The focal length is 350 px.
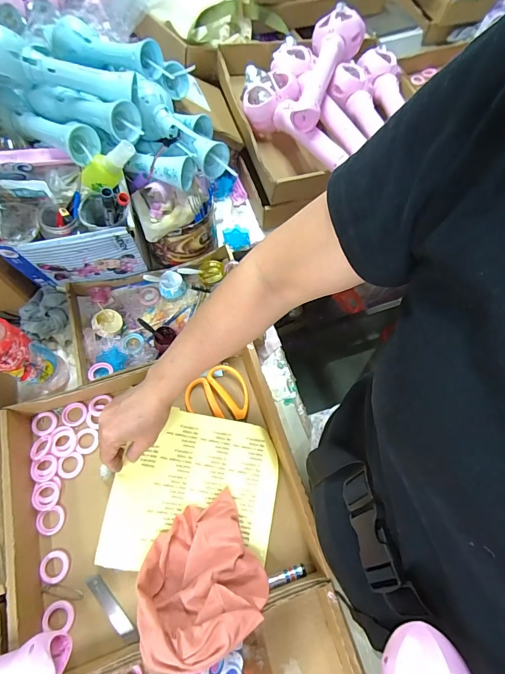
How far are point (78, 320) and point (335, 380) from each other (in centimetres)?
100.6

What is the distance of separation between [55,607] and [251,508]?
0.900ft

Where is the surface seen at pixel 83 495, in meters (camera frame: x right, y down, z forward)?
(-0.243, 0.228, 0.497)

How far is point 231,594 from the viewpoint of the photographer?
403mm

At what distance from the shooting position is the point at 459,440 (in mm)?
169

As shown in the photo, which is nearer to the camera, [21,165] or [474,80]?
[474,80]

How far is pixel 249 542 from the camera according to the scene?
0.472 metres

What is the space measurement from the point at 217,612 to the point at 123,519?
164 millimetres

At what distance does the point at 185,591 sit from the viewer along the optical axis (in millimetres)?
418

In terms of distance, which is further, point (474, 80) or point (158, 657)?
point (158, 657)

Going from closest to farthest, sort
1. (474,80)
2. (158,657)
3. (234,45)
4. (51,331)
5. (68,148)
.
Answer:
(474,80)
(158,657)
(68,148)
(51,331)
(234,45)

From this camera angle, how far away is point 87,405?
0.545m

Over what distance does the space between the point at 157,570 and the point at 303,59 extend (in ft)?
3.027

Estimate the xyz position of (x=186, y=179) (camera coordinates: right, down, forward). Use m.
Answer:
(-0.100, -0.240, 0.539)

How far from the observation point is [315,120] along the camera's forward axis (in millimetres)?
603

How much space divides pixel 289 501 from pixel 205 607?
170mm

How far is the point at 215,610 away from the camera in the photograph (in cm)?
39.3

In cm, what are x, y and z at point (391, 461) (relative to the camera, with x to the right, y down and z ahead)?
(9.0, 8.1, 22.2)

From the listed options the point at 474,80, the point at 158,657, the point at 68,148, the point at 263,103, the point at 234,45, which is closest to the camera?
the point at 474,80

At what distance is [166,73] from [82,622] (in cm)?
78.0

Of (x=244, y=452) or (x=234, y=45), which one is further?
(x=234, y=45)

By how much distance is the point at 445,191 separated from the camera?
0.554 ft

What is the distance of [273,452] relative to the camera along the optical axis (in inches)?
19.88
